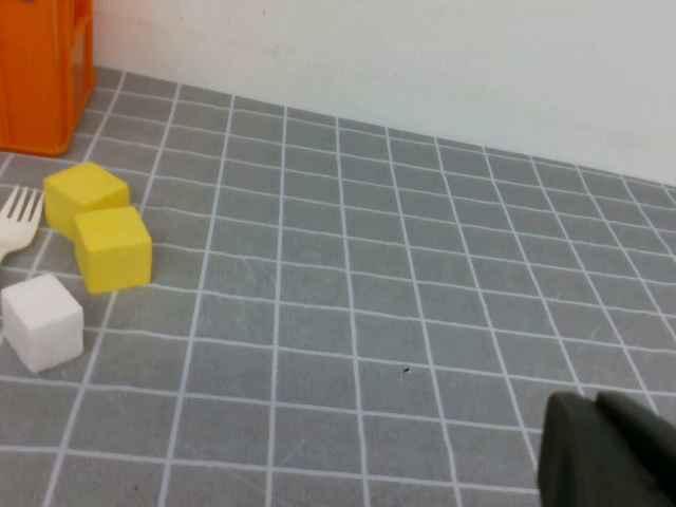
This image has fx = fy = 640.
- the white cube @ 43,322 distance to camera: 30.5 centimeters
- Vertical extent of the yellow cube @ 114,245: 3.6 centimeters
